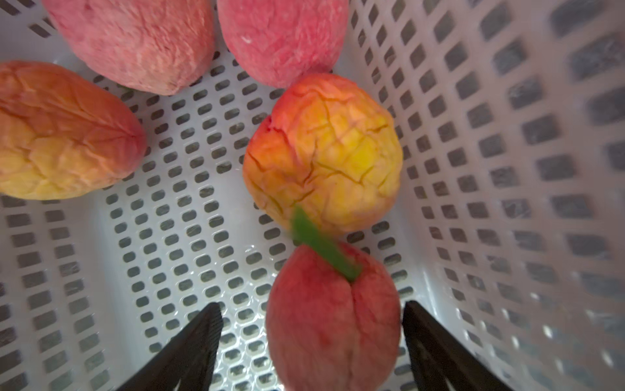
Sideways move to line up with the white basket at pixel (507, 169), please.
Right: 6 centimeters.
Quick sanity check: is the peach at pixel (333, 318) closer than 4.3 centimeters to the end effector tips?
Yes.
